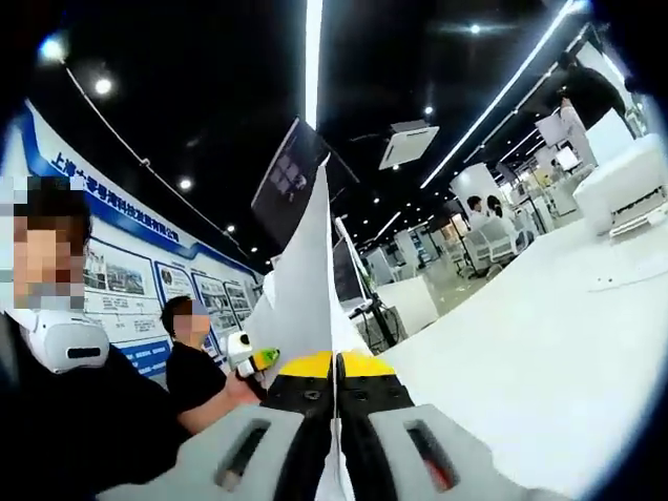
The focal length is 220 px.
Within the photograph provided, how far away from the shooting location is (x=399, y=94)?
2.36m

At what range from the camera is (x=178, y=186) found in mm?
2358

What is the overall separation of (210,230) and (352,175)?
3.75 metres

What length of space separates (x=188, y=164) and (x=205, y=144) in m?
0.36

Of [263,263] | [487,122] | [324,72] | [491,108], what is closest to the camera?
[324,72]

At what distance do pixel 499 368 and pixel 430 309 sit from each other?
6.380 ft

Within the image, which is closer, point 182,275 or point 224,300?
point 182,275

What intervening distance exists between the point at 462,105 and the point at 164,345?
5.17m

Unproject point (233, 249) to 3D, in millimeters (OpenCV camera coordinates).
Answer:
(-2252, -29, 4633)

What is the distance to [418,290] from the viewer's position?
79.62 inches

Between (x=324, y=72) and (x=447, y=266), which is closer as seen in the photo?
(x=324, y=72)

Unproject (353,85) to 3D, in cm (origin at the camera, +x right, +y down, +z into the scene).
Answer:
(22.2, -193.3, 206.5)

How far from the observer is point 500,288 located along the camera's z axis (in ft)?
1.77

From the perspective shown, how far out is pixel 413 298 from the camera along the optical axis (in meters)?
2.00

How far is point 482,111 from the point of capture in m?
2.83

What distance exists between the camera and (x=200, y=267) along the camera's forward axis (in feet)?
9.33

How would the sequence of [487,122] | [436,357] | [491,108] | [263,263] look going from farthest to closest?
[263,263] > [487,122] > [491,108] > [436,357]

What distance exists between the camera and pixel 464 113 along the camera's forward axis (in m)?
3.01

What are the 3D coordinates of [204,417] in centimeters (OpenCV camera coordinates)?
(-26.9, 34.3, 29.9)

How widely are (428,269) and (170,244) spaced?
5013mm

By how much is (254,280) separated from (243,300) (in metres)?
1.70

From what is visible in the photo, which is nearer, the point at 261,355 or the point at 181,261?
the point at 261,355

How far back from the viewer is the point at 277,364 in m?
0.28
